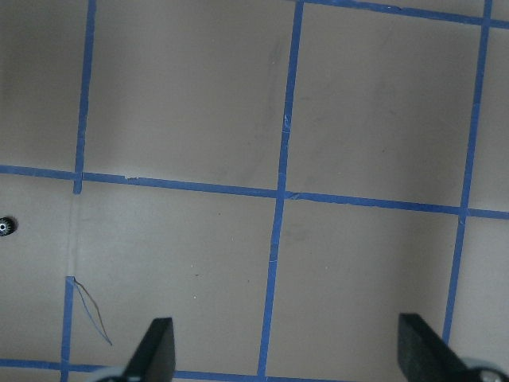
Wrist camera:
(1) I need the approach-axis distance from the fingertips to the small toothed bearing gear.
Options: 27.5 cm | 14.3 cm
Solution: 27.5 cm
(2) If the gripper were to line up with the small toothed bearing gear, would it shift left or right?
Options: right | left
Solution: left
